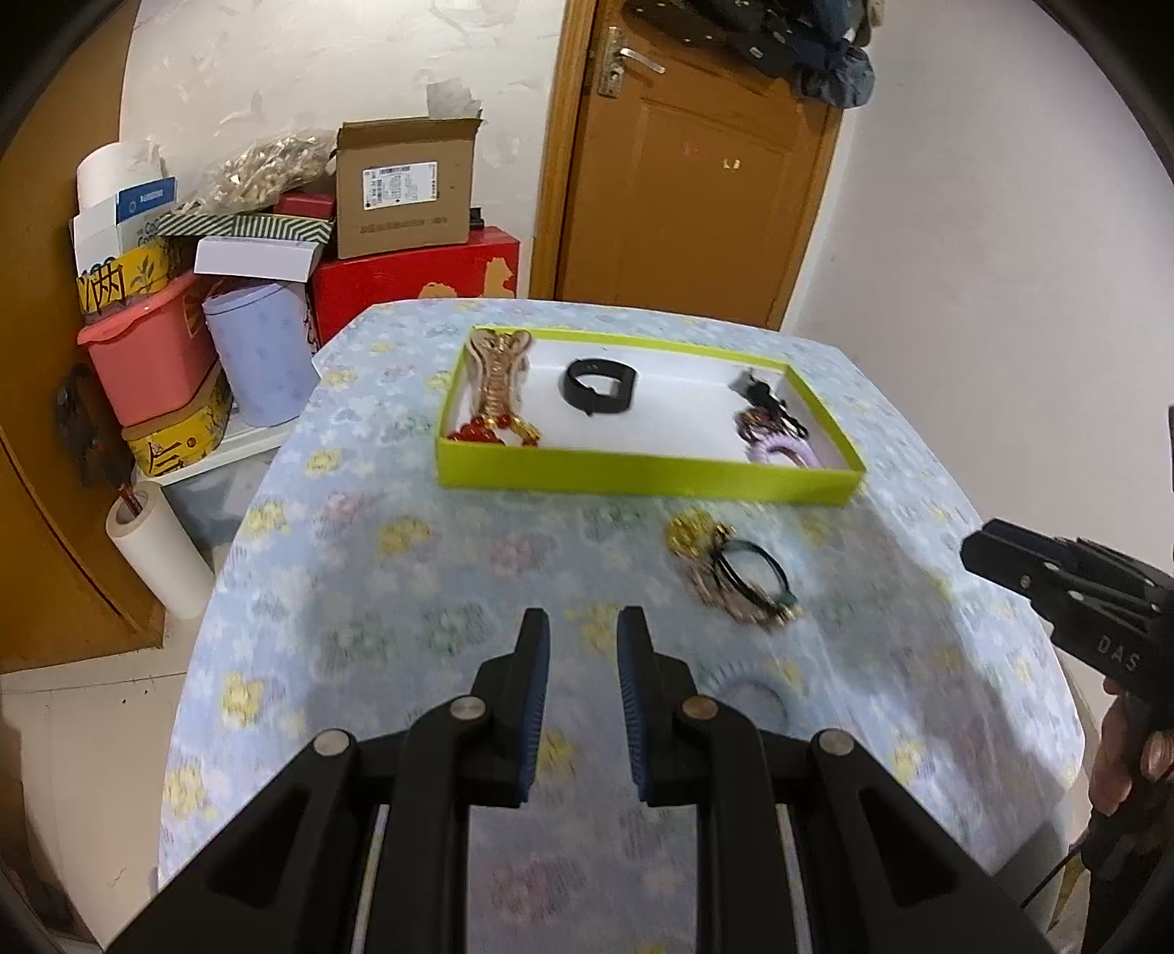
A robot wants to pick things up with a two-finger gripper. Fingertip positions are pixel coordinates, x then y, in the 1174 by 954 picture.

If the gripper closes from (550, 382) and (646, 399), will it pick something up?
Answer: Yes

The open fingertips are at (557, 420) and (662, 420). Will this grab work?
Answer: No

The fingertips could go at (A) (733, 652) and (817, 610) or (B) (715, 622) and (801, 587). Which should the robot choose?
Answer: B

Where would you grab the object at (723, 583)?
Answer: [[714, 608], [749, 580]]

